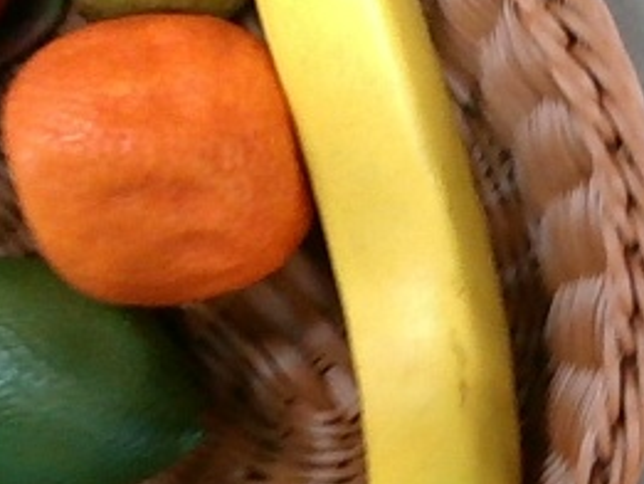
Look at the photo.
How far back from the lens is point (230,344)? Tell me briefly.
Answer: In camera coordinates, point (230,344) has a depth of 29.5 cm.
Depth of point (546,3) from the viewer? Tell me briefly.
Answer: Point (546,3) sits 20.4 cm from the camera.
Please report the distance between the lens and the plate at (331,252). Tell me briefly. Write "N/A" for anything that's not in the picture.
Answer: N/A
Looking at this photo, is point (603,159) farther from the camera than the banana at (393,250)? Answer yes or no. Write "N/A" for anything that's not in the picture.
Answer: No.
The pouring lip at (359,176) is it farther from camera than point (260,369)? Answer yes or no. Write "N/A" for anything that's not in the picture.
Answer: N/A
